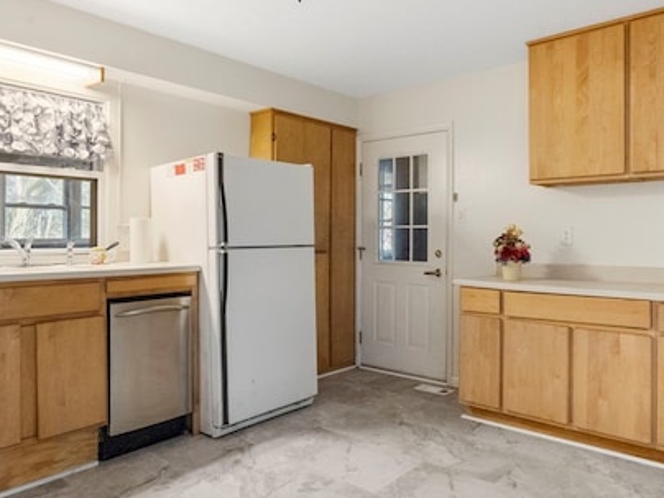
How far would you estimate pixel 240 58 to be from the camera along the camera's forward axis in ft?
12.7

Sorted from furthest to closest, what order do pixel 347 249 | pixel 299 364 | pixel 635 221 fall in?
pixel 347 249 > pixel 299 364 > pixel 635 221

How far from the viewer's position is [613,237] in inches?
125

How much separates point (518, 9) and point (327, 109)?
2014mm

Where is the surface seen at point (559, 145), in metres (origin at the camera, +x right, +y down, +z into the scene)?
(1.41, -0.64, 3.07)

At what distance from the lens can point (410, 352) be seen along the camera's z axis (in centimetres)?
438

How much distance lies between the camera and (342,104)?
4.69 meters

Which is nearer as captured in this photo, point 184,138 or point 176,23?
point 176,23

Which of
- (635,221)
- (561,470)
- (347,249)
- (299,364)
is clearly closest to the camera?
(561,470)

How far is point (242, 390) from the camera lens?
10.8 ft

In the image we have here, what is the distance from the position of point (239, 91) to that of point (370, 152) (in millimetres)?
1312

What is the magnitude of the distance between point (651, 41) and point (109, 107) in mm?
3281

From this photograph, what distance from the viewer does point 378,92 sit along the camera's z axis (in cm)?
462

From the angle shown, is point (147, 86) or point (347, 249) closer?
point (147, 86)

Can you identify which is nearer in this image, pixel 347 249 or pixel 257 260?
pixel 257 260

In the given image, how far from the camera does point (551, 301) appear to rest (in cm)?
287

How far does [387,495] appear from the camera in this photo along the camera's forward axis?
2.33 metres

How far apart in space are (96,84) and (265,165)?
1.15m

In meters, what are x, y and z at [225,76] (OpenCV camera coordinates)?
(-0.72, -1.21, 3.86)

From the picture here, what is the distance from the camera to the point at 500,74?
3774 mm

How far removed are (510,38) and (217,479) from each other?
3.08m

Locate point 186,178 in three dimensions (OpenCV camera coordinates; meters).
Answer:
(-0.87, -0.43, 3.38)

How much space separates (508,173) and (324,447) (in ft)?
7.55
